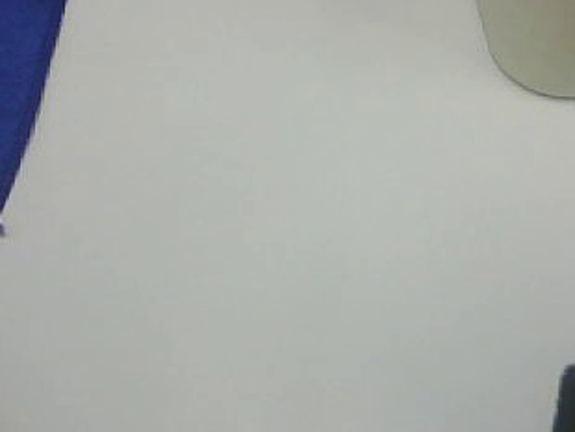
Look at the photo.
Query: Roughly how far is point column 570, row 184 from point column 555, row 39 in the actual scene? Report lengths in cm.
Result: 6.3
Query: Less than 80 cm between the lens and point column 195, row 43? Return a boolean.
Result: true
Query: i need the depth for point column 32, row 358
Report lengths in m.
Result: 0.339
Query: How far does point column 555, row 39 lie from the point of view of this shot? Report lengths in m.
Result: 0.391
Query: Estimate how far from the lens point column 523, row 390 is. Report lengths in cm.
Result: 35.2
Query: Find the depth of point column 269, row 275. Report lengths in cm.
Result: 36.7
